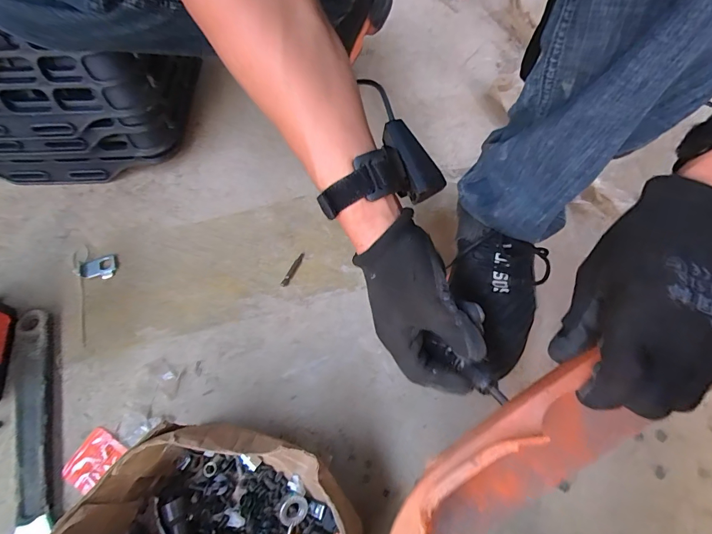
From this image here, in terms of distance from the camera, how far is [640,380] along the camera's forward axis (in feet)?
0.665

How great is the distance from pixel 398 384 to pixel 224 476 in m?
0.193

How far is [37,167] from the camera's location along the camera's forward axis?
515 mm

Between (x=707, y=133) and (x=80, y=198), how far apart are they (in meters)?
0.651

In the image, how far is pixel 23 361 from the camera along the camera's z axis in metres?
0.401

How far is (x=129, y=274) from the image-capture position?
1.546 feet

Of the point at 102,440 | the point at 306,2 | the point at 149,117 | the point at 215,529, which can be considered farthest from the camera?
the point at 149,117

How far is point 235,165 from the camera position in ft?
1.792

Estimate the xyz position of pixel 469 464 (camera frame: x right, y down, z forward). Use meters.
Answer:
(0.064, 0.111, 0.216)

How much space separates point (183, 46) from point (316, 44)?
19.2 cm

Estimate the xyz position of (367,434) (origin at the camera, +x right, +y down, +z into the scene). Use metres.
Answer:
(0.012, 0.173, 0.397)

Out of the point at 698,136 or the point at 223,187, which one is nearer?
the point at 698,136

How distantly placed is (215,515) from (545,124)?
42.2cm

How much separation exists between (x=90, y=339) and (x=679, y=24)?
21.49 inches

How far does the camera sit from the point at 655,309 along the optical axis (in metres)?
0.204

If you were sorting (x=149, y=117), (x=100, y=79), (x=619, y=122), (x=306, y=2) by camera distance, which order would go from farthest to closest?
(x=149, y=117)
(x=100, y=79)
(x=306, y=2)
(x=619, y=122)

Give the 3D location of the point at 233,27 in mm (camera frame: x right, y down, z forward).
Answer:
(-84, -163, 262)

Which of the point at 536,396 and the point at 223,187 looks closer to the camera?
the point at 536,396

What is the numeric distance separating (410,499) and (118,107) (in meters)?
0.496

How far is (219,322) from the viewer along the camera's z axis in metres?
0.444

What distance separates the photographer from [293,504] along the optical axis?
1.155 ft

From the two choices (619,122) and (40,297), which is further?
(40,297)

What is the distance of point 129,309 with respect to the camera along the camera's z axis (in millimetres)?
450
